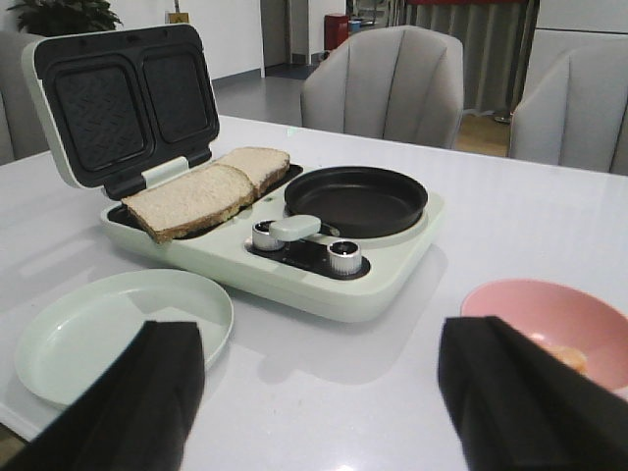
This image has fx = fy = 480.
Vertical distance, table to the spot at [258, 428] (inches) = 0.0
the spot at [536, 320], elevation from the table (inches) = 1.3
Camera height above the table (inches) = 11.9
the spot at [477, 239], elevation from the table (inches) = 0.0
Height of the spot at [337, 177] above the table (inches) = 2.7
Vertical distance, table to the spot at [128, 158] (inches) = 3.9
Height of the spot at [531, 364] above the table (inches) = 9.6
